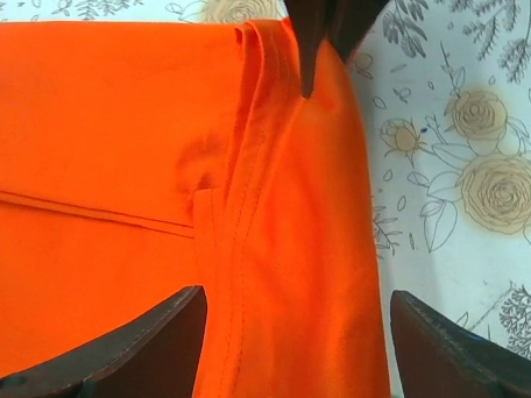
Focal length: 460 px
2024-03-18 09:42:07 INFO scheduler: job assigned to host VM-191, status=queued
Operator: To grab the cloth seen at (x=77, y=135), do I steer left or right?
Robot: Left
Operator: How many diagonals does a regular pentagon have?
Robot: Five diagonals
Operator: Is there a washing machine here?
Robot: No, there is no washing machine in view.
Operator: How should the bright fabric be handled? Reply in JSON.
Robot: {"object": "orange fabric", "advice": ["pinch a single edge or fold gently", "lift slowly to avoid dragging other layers", "avoid pulling hard on the stitched seams"]}
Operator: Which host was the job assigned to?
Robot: VM-191
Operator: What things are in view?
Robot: An orange stitched fabric item, a white surface with a floral and leaf pattern, and dark gripper parts are in view.
